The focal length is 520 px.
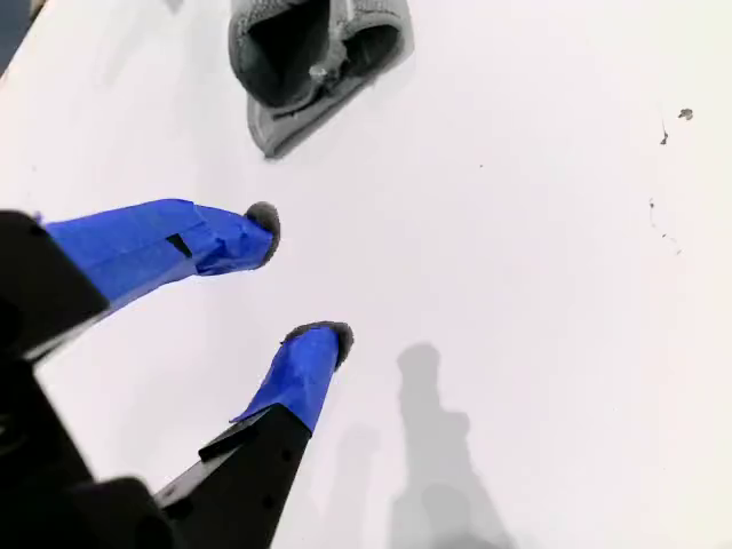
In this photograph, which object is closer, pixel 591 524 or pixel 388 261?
pixel 591 524

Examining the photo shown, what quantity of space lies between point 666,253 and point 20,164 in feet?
2.423

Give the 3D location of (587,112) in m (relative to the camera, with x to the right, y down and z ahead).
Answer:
(0.074, -0.055, 0.178)

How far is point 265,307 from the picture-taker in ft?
0.894

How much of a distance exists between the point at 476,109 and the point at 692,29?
2.95 inches

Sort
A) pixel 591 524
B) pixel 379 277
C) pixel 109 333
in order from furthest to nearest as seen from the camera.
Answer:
pixel 109 333 > pixel 379 277 > pixel 591 524

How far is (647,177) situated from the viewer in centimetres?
16.1

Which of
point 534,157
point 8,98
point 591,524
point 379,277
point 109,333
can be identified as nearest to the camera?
point 591,524

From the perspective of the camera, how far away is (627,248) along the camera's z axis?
0.162 meters

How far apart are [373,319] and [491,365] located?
58 mm

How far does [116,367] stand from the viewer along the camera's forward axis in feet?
1.215

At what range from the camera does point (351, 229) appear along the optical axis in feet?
0.791

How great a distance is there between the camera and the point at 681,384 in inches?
5.77

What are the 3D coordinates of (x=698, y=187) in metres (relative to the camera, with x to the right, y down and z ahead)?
(0.096, -0.026, 0.152)

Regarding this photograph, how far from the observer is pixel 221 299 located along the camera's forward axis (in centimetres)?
30.1

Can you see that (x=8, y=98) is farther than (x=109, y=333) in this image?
Yes

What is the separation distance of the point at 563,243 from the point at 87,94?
20.86 inches

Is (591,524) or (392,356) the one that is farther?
(392,356)

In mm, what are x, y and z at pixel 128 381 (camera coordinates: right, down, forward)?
(-165, 73, 354)

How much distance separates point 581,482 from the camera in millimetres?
159

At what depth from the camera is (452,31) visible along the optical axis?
22.1cm

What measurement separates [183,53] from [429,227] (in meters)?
0.292

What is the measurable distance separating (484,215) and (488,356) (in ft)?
0.174
